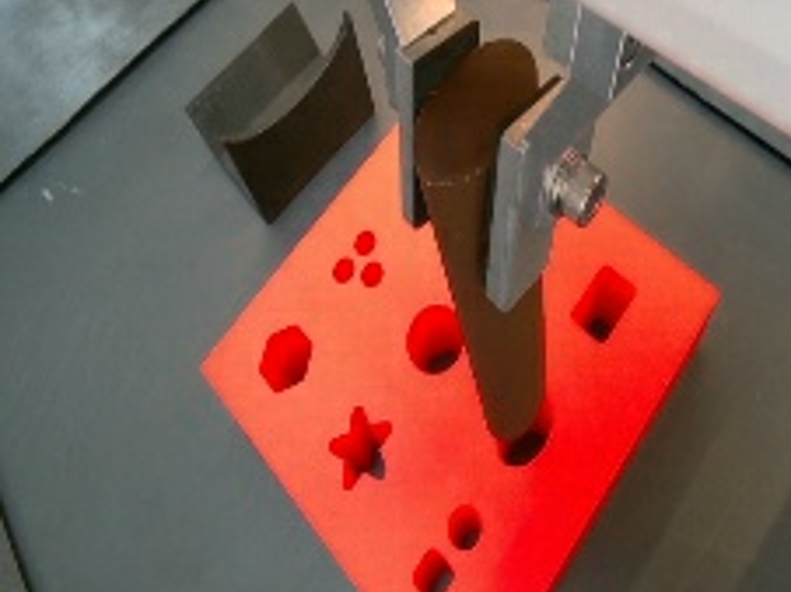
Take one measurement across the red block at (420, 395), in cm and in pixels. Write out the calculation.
Actual span ≈ 23.3 cm
Opposite edges: (258, 297), (599, 504)
Apparent span = √((599 − 258)² + (504 − 297)²) = 399 px
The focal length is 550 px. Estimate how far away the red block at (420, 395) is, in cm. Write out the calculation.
Depth = focal length × actual span / apparent span = 550 × 23.3 / 399 = 32.1 cm
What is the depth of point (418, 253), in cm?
35.6
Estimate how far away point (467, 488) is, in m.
0.299
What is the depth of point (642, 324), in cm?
31.5
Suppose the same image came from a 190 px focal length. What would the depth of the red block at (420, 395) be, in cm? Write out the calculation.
Depth = focal length × actual span / apparent span = 190 × 23.3 / 399 = 11.1 cm
